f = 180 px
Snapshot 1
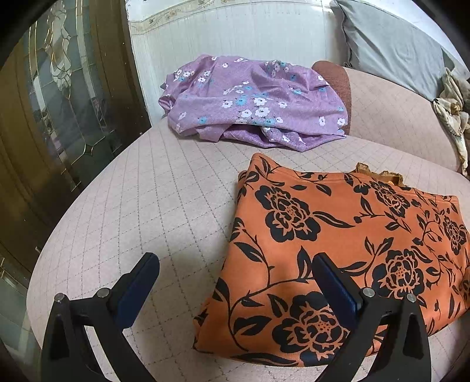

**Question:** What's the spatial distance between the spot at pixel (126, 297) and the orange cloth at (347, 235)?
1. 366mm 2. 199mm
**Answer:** 2

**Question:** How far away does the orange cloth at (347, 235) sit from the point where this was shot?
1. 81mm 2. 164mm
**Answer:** 2

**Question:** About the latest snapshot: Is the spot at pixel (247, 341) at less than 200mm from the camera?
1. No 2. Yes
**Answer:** 2

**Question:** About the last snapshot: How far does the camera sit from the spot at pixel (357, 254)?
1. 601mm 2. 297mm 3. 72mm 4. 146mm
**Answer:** 4

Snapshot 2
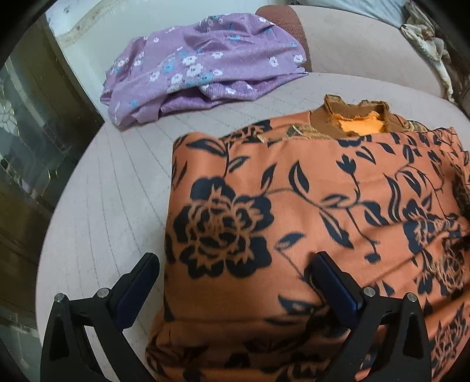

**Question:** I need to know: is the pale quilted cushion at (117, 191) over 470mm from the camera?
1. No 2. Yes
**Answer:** 1

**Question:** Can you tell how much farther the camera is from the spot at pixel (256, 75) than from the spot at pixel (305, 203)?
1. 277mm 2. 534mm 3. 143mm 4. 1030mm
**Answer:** 3

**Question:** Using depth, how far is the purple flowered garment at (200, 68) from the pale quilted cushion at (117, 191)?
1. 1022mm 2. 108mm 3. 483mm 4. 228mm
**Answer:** 4

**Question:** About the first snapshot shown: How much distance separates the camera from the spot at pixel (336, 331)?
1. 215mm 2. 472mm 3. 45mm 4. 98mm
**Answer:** 4

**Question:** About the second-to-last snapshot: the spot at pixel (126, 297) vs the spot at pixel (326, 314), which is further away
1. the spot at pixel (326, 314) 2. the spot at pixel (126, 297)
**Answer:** 1

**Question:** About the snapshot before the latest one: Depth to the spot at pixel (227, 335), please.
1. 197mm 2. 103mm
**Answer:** 2

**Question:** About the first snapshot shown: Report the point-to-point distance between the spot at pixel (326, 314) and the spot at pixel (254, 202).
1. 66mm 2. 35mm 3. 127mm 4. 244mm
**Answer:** 3

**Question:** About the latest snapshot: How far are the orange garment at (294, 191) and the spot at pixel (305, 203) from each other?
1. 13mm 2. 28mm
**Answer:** 1

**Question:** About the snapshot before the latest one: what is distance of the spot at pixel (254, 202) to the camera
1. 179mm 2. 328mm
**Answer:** 1

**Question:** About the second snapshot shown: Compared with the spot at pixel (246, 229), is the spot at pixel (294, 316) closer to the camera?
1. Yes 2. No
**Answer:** 1

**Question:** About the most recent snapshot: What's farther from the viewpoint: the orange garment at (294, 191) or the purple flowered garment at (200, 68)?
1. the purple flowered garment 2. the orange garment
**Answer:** 1

